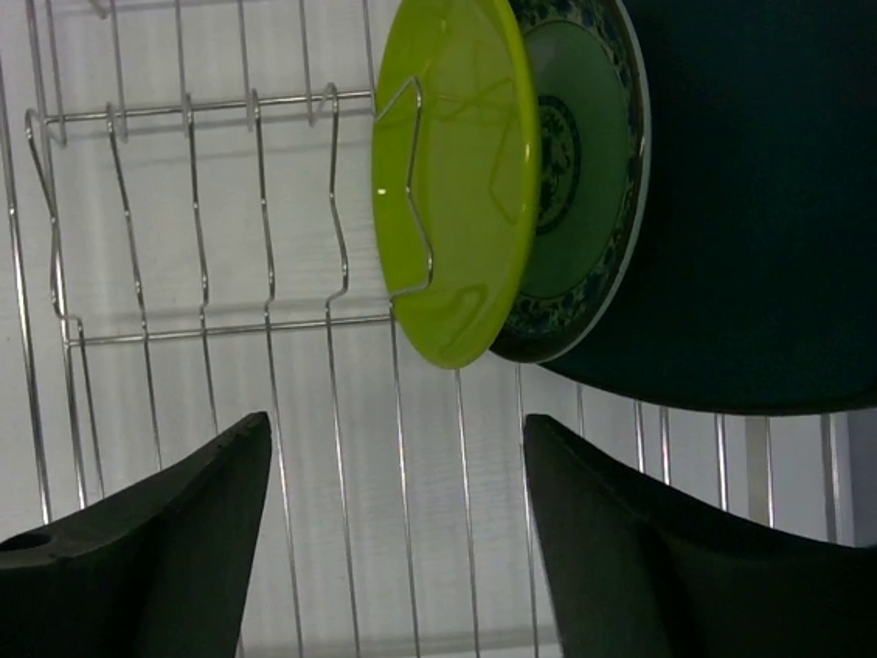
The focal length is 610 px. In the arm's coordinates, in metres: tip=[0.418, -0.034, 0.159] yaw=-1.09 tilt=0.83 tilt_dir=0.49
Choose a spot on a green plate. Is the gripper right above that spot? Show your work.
Green plate: pixel (455, 39)
Going straight down, the gripper lands at: (400, 375)
Error right in the image ≈ 0.021 m
Error up in the image ≈ 0.123 m
Image right, in the arm's axes = (cos(yaw), sin(yaw)) = (cos(-1.09), sin(-1.09)) = (0.462, -0.887)
Image up, in the arm's axes = (-sin(yaw), cos(yaw)) = (0.887, 0.462)
Move = error right × image right + error up × image up = 0.021 × (0.462, -0.887) + 0.123 × (0.887, 0.462) = (0.119, 0.038) m
Goal = tip + move = (0.418, -0.034) + (0.119, 0.038) = (0.537, 0.004) m
Length of the move = √(0.119² + 0.038²) = 0.125 m
Lined up (within 0.02 m)? 0.125 ≥ 0.02, so no
